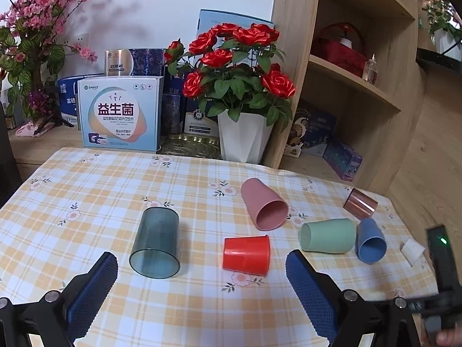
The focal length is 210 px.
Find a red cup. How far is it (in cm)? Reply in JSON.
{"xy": [246, 255], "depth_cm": 27.9}
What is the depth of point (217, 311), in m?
0.252
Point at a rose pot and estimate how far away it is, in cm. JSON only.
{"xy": [244, 140], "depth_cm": 54.0}
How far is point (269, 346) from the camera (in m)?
0.211
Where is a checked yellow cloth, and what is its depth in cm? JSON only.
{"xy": [208, 336], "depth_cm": 22.1}
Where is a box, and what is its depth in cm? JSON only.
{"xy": [119, 109], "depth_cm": 56.8}
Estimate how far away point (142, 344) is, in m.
0.200
